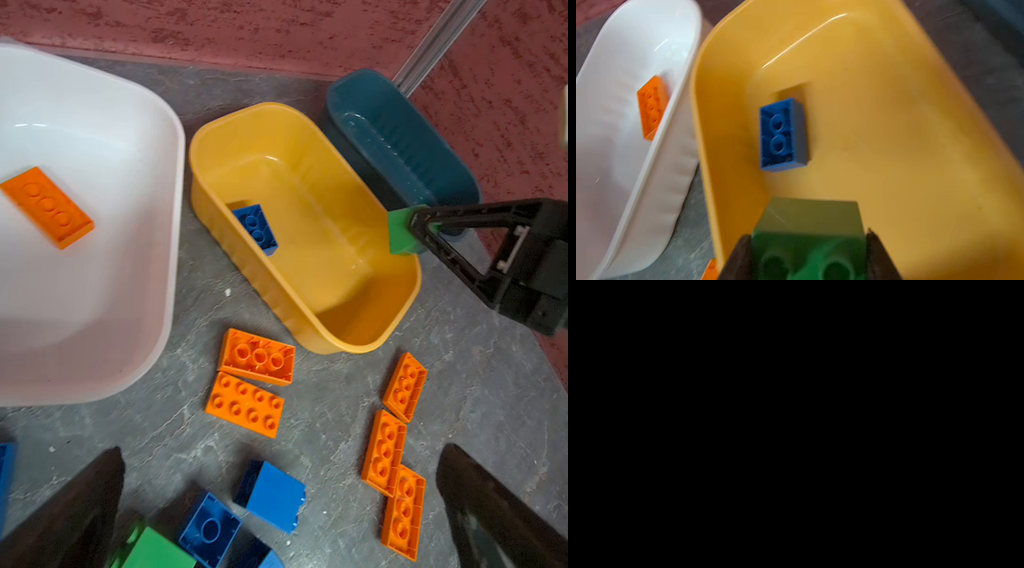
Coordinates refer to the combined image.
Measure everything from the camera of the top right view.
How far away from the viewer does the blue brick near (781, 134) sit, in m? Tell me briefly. About 0.25 meters.
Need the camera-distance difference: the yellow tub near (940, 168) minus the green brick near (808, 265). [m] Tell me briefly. Roughly 0.12 meters farther from the camera.
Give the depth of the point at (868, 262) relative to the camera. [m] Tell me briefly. The depth is 0.09 meters.
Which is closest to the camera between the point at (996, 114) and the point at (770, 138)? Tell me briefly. The point at (996, 114) is nearer.
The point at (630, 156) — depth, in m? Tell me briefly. About 0.36 meters from the camera.
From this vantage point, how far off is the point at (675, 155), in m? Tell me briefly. It's about 0.27 meters away.
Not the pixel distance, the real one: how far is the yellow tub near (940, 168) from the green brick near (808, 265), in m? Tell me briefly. 0.15 meters
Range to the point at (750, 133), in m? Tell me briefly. That's 0.27 meters.
